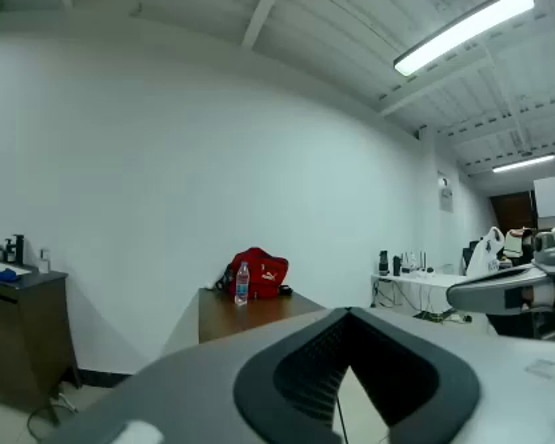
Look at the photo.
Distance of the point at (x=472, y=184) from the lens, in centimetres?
approx. 289.2 centimetres
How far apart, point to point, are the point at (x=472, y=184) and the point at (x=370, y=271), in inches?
approx. 141.4 inches
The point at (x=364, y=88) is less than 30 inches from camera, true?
no
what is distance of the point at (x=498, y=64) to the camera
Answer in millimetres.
approx. 727 millimetres
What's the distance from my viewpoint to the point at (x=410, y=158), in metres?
approx. 2.162 metres
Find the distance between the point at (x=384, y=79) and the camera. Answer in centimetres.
approx. 164.4 centimetres
